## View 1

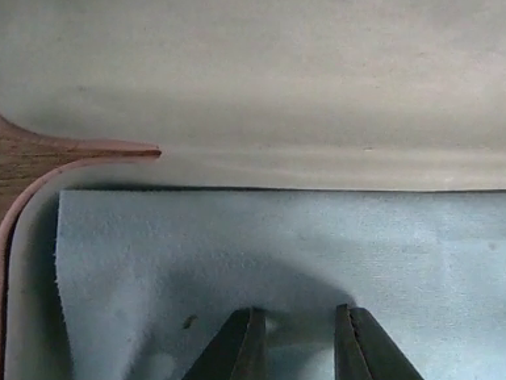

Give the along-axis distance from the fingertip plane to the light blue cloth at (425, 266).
1.4 cm

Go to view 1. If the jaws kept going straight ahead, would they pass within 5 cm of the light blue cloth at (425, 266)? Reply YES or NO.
YES

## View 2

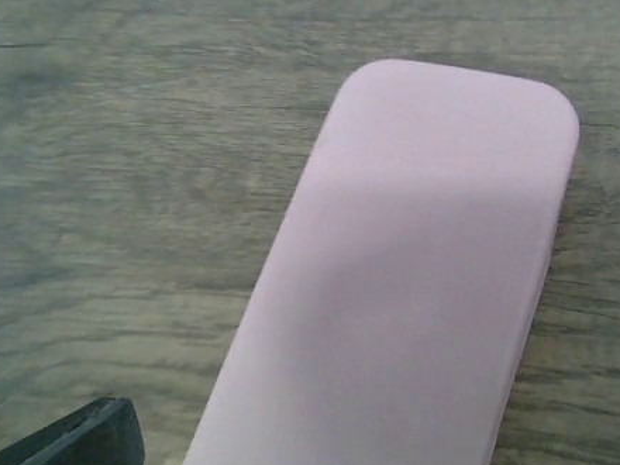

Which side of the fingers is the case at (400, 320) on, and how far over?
0.2 cm to the right

